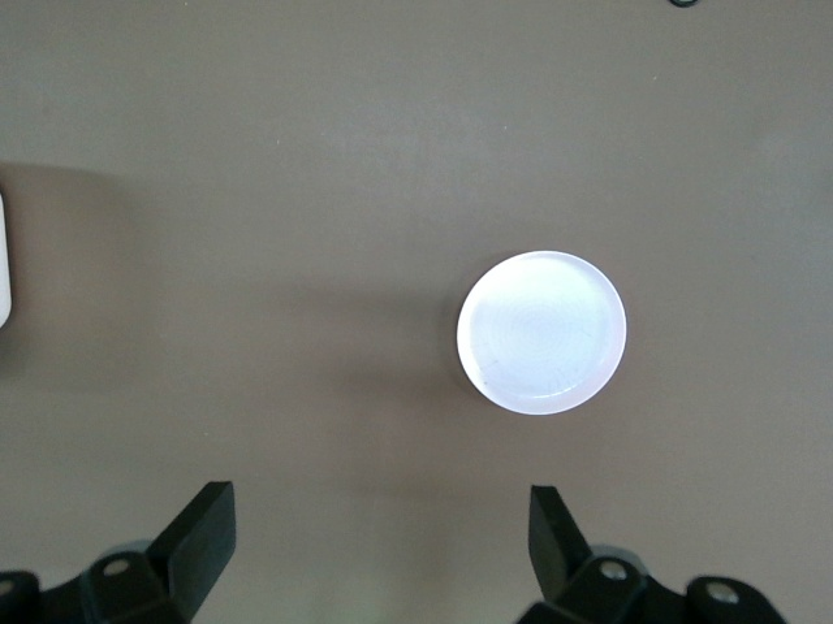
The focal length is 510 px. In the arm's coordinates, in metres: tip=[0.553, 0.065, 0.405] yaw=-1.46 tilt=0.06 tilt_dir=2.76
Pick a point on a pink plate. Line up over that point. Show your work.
Pink plate: at (542, 333)
Where the gripper would land: (416, 306)
Error right in the picture ≈ 0.139 m
Error up in the picture ≈ -0.032 m
Picture right, in the arm's axes = (cos(yaw), sin(yaw)) = (cos(-1.46), sin(-1.46)) = (0.111, -0.994)
Picture up, in the arm's axes = (-sin(yaw), cos(yaw)) = (0.994, 0.111)
Move = error right × picture right + error up × picture up = 0.139 × (0.111, -0.994) + (-0.032) × (0.994, 0.111) = (-0.016, -0.142) m
Target = tip + move = (0.553, 0.065) + (-0.016, -0.142) = (0.537, -0.077) m
Distance to move = √((-0.016)² + (-0.142)²) = 0.143 m
Already lined up (within 0.02 m)? 0.143 ≥ 0.02, so no
